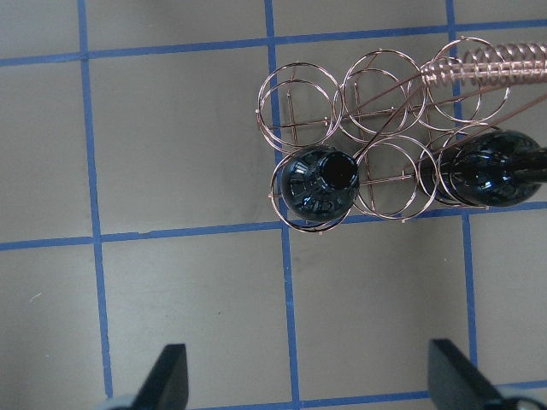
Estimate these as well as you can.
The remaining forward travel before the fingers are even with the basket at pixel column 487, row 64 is 1.7 inches.
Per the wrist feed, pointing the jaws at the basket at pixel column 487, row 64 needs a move up.
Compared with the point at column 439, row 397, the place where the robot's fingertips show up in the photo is higher.
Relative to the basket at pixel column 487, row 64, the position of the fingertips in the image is lower.
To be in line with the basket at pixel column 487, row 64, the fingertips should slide 3.6 inches to the right.
